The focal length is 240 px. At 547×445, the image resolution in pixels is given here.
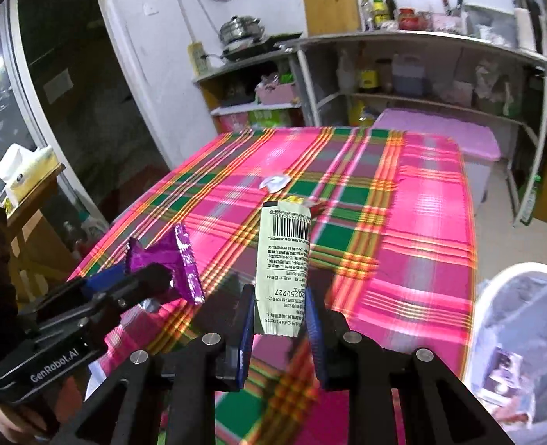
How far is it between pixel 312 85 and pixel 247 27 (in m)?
0.723

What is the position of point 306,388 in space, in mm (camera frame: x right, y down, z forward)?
(23, 120, 144)

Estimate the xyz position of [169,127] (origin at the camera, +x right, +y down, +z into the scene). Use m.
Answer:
(-0.622, -0.572, 1.263)

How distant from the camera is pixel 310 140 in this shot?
1.476 feet

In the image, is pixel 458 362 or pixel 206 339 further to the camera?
pixel 458 362

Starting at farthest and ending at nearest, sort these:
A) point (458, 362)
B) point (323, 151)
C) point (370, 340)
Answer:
point (323, 151)
point (458, 362)
point (370, 340)

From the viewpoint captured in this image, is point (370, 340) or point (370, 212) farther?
point (370, 212)

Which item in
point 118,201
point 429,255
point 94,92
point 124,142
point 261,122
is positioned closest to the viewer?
point 429,255

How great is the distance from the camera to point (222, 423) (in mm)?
133

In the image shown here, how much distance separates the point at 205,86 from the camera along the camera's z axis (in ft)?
4.207

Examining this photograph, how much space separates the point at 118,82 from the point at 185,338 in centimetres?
342.0

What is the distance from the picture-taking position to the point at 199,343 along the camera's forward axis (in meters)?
0.073

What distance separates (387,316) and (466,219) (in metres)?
0.156

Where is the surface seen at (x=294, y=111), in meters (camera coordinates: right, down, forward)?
(0.105, -0.565, 1.128)

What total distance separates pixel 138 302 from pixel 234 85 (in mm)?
1453

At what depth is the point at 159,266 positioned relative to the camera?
0.495ft

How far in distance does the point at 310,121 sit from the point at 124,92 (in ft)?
9.198

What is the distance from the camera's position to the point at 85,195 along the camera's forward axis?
1.022 m

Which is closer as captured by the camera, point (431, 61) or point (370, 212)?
point (370, 212)

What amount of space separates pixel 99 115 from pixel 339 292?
339.8cm

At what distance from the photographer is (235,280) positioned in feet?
0.801

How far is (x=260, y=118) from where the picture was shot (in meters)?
1.267

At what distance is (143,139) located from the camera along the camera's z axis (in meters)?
2.824
